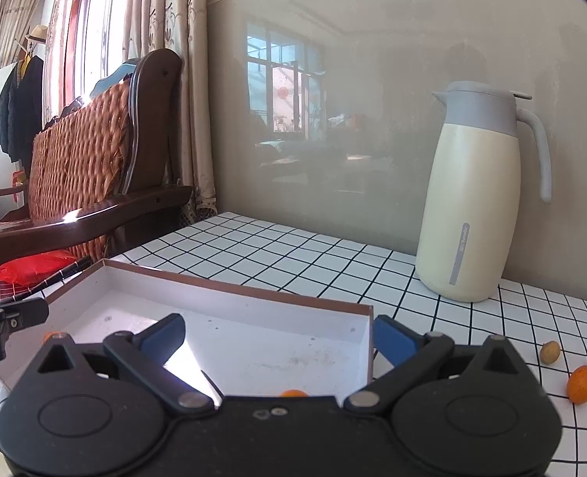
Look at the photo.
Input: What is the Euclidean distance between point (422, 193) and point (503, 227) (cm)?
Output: 17.4 centimeters
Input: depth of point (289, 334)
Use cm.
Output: 27.5 centimeters
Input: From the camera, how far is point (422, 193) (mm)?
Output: 440 millimeters
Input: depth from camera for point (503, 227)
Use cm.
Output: 28.1 centimeters
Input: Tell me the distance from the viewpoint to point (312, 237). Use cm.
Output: 51.3 centimeters
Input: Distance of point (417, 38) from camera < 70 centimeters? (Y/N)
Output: Y
